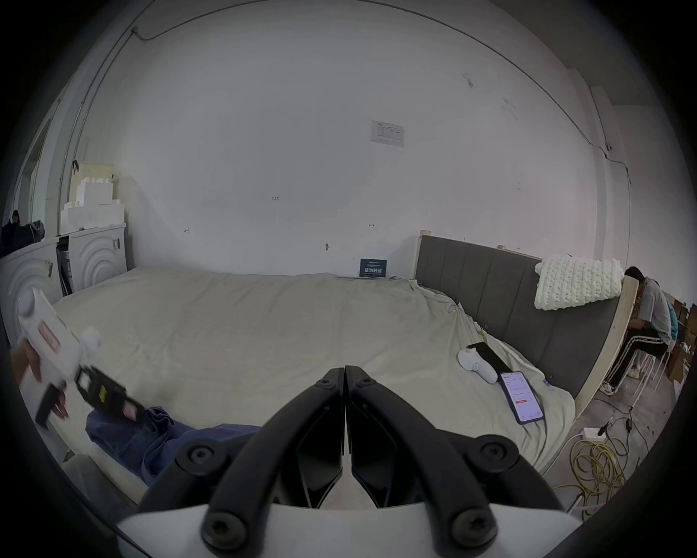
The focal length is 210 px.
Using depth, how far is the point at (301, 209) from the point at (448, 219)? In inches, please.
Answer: Estimated: 39.5 inches.
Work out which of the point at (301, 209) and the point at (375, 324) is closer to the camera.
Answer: It looks like the point at (375, 324) is nearer.
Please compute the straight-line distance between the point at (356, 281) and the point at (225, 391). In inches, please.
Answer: My estimate is 35.3 inches.
